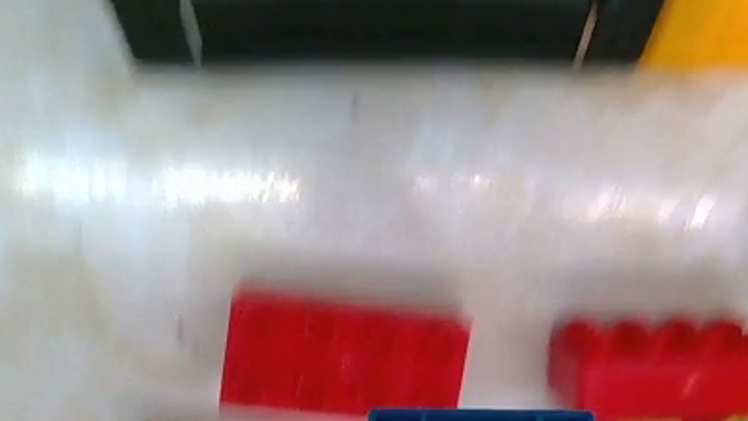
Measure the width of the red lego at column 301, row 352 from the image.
The width across the red lego at column 301, row 352 works out to 2.9 centimeters.
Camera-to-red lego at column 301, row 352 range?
From where the picture was taken, the red lego at column 301, row 352 is about 19.6 centimeters away.
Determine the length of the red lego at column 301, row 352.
The overall length of the red lego at column 301, row 352 works out to 6.2 centimeters.
